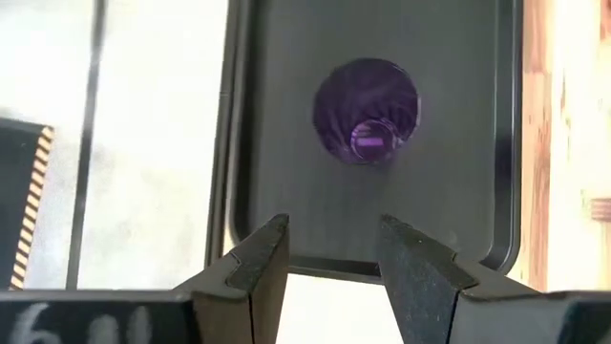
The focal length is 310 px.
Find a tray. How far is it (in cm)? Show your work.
Pixel: (446, 186)
Endpoints: (217, 139), (519, 141)
Span in pixels = sqrt((519 - 217)^2 + (141 - 139)^2) = 302 px
Physical span: about 38.7 cm
Distance = focal length * physical span / span in pixels = 310 * 38.7 / 302 = 39.7 cm
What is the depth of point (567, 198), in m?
0.349
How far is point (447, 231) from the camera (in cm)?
37.5
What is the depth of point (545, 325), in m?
0.040
